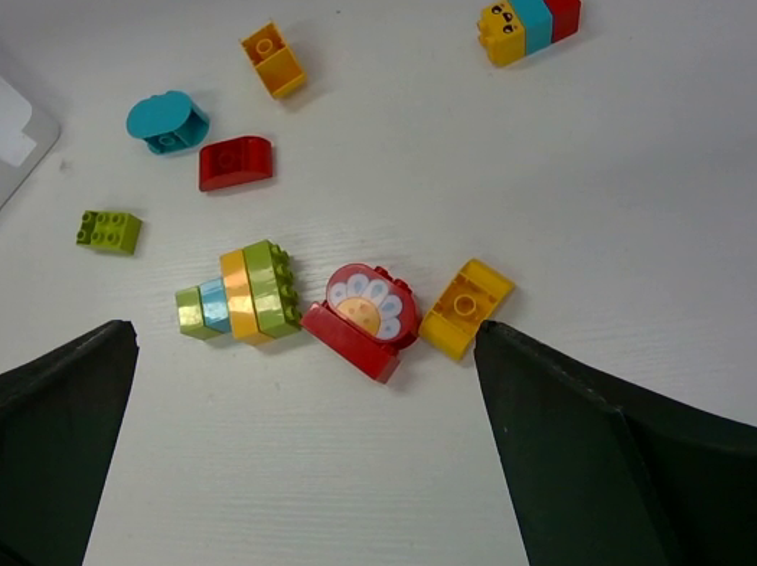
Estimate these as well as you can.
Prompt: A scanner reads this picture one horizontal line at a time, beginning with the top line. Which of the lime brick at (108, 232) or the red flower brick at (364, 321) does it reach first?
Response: the lime brick

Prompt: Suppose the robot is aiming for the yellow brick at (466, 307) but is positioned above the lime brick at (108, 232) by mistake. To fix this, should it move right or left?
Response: right

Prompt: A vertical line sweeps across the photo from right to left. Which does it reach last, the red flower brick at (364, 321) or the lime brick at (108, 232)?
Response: the lime brick

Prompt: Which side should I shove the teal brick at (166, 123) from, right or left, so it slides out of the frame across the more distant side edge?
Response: left

